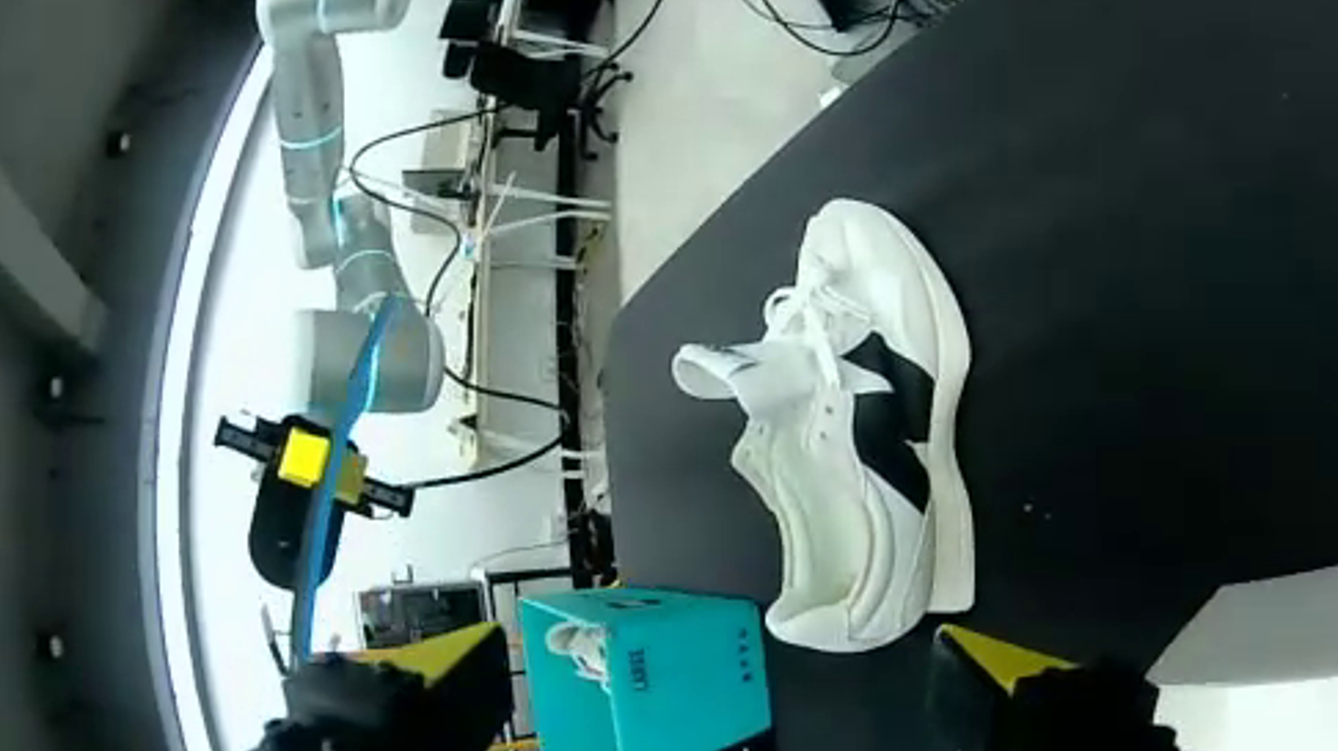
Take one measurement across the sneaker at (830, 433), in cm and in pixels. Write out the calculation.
Actual size ≈ 14.8 cm
Opposite edges: (735, 469), (963, 385)
Size in pixels = √((963 - 735)² + (469 - 385)²) = 243 px
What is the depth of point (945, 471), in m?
0.328
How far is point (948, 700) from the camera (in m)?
0.091
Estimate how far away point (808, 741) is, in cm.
46.6
